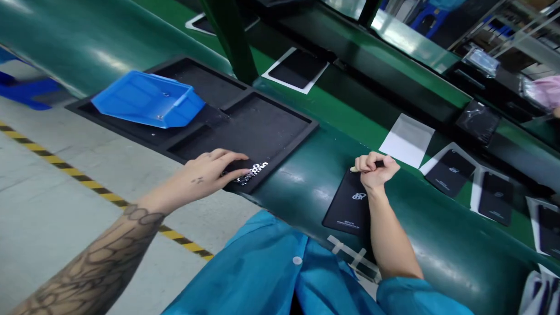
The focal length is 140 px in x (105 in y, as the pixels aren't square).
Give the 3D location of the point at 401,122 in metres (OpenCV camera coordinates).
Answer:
(0.414, -0.167, 0.401)

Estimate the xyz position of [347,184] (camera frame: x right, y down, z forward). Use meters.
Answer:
(0.176, 0.098, 0.348)

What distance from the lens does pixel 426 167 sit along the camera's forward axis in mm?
343

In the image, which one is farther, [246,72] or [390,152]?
[246,72]

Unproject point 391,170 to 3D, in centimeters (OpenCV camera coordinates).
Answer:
(19.1, 3.1, 20.5)

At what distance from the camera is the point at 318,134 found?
1.316ft

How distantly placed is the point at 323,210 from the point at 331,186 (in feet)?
0.262

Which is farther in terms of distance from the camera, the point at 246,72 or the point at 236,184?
the point at 246,72

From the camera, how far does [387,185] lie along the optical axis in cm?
34.5

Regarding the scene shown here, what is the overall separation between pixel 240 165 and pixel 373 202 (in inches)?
13.12

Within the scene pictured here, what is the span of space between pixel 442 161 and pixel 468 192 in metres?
0.156

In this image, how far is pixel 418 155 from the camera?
1.175ft

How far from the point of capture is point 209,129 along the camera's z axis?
0.420 meters

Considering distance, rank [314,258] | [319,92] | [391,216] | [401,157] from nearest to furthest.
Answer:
1. [391,216]
2. [314,258]
3. [401,157]
4. [319,92]

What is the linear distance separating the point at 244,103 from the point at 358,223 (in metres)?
0.520

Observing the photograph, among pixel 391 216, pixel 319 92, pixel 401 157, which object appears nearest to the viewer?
pixel 391 216

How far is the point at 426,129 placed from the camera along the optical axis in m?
0.383

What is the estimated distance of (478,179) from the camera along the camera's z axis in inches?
12.06

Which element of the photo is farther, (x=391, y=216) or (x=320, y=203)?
(x=320, y=203)

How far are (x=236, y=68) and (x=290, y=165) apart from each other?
0.349 m

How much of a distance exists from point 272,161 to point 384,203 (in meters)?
0.284

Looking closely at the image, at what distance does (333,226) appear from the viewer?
12.69 inches

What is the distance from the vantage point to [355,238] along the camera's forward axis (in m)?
0.308
